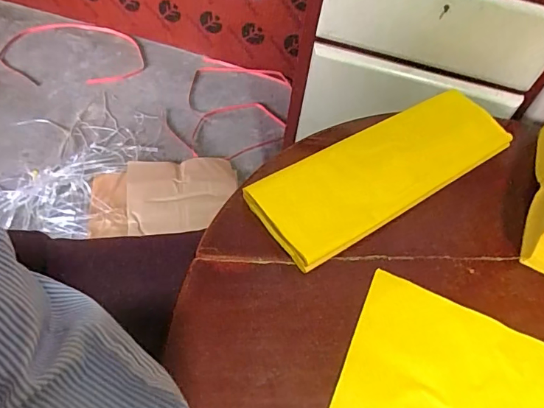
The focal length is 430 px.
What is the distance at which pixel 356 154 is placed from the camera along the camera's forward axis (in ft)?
1.664

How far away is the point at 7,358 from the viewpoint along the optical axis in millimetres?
258

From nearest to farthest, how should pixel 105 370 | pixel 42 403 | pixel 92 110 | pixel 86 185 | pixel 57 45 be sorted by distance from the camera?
pixel 42 403
pixel 105 370
pixel 86 185
pixel 92 110
pixel 57 45

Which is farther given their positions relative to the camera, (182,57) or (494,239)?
(182,57)

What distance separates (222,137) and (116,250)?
81.1 cm

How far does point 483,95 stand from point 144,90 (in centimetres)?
97.7

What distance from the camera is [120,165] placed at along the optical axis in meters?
1.117

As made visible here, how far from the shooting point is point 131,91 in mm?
1297

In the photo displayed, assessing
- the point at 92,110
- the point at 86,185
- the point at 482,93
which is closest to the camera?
the point at 482,93

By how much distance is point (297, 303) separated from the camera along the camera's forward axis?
0.423m

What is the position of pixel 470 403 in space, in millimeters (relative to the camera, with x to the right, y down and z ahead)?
(175, 175, 379)

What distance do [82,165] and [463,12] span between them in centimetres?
92.0

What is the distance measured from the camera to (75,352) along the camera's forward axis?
0.279 metres

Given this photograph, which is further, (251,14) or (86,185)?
(251,14)

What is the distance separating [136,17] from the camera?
4.574ft

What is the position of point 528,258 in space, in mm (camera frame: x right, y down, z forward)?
(283, 61, 476)

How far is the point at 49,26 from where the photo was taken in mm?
1435

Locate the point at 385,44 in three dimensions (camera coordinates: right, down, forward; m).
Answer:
(0.175, -0.247, 0.666)

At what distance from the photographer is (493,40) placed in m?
0.615

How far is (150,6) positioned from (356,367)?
1.313 meters

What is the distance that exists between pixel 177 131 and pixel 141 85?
21.9 centimetres

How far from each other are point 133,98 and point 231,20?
37.8cm

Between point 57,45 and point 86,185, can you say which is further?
point 57,45
